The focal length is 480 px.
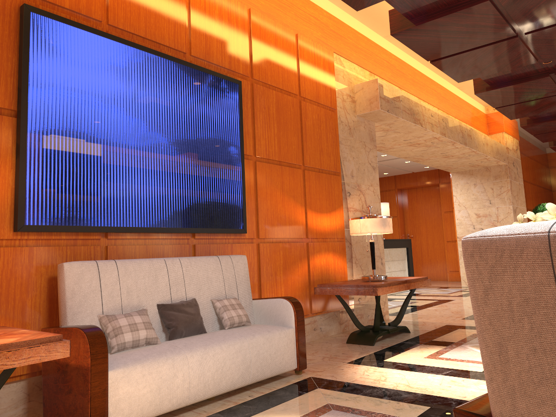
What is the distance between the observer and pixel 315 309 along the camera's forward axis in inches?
204

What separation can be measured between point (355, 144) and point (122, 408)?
15.1 ft

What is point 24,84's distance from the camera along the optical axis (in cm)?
300

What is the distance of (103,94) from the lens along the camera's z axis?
3.43 meters

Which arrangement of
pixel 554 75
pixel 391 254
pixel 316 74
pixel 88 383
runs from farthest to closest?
pixel 391 254
pixel 554 75
pixel 316 74
pixel 88 383

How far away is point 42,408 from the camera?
296cm

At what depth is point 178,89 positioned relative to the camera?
13.1ft

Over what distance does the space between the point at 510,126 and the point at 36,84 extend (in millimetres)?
11053

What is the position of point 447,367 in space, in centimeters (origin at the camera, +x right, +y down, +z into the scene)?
(131, 138, 374)

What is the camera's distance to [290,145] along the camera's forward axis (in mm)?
5168

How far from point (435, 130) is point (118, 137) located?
5640 millimetres

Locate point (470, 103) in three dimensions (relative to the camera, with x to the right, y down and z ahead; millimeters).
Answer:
(4217, -1880, 10541)

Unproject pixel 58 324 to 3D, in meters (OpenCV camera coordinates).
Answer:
(-1.39, 0.86, 3.04)

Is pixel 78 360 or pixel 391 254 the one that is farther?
pixel 391 254

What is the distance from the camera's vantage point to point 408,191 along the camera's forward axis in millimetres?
14247

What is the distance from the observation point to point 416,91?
8186 millimetres

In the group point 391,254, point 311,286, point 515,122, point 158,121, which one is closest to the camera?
point 158,121

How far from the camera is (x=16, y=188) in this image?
292cm

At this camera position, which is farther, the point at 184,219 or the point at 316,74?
the point at 316,74

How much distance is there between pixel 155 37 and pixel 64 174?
144cm

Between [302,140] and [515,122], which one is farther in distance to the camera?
[515,122]

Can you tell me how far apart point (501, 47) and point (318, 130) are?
244 centimetres

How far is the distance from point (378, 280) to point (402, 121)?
8.97 feet
